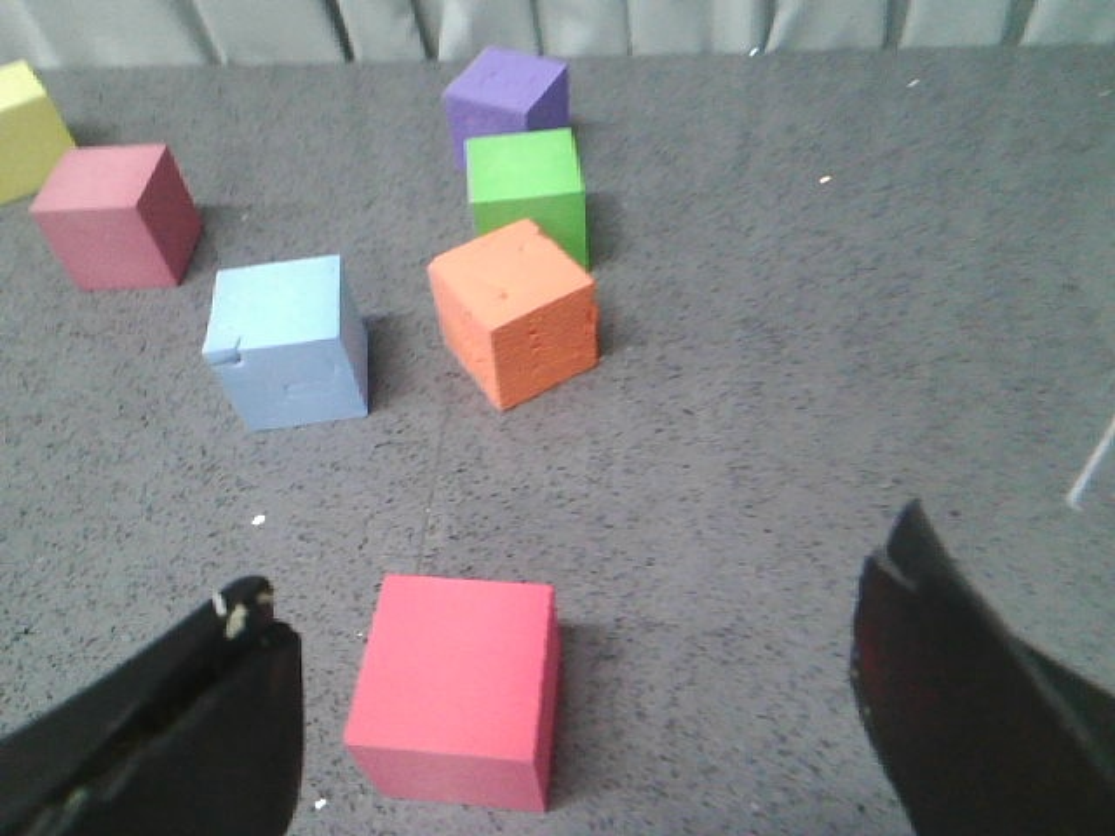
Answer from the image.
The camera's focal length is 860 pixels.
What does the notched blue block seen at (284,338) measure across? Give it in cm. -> 8.5
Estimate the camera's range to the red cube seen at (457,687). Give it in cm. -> 28.6
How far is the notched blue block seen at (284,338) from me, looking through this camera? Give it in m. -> 0.401
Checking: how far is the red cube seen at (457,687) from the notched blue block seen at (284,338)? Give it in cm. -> 19.3
